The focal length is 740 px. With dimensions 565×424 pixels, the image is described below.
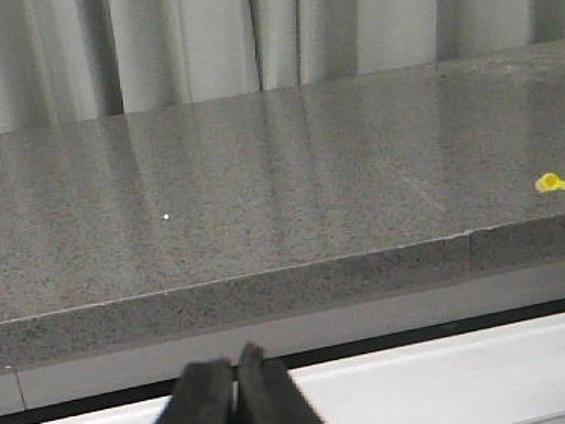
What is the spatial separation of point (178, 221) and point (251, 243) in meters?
0.102

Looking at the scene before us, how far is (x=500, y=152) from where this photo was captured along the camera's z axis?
781 millimetres

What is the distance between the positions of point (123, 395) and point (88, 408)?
0.098 ft

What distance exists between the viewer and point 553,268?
0.654 m

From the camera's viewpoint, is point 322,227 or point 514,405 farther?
point 322,227

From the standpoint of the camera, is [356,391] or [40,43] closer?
[356,391]

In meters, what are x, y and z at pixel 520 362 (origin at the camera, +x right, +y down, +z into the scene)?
(0.188, 0.120, 0.604)

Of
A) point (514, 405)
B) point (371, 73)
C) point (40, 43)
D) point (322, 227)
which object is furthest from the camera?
point (371, 73)

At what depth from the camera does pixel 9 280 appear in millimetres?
612

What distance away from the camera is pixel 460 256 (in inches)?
24.28

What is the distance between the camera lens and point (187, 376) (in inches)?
4.51

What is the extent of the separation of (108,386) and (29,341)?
7.6cm

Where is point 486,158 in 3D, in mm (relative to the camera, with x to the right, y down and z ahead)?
(205, -53, 771)

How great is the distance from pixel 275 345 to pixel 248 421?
1.707ft

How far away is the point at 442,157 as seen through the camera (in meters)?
0.786

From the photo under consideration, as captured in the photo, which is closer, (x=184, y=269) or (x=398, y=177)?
(x=184, y=269)

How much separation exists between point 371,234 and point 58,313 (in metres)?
0.260

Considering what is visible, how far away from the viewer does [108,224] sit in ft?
2.331

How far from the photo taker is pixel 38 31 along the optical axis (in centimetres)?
110.3

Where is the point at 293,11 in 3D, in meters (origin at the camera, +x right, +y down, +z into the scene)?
(0.017, -0.307, 1.160)

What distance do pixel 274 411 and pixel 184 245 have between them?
54.9cm

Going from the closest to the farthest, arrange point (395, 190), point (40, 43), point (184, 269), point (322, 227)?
1. point (184, 269)
2. point (322, 227)
3. point (395, 190)
4. point (40, 43)

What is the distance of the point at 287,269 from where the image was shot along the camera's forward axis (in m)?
0.583
